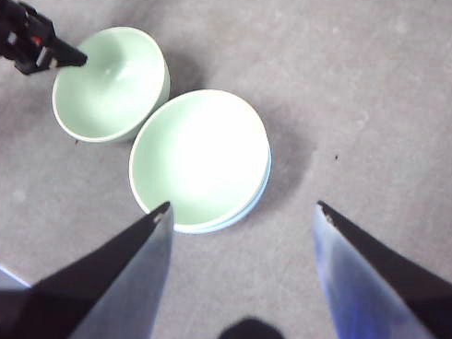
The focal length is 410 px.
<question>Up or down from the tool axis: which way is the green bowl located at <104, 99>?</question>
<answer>Down</answer>
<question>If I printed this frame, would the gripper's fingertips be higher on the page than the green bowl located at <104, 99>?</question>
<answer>No</answer>
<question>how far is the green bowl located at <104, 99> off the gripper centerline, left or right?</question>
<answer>Left 16.6 cm</answer>
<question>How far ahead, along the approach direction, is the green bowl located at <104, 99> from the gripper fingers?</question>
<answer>36.3 cm</answer>
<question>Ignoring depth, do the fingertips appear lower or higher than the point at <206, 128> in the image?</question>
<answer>Lower</answer>
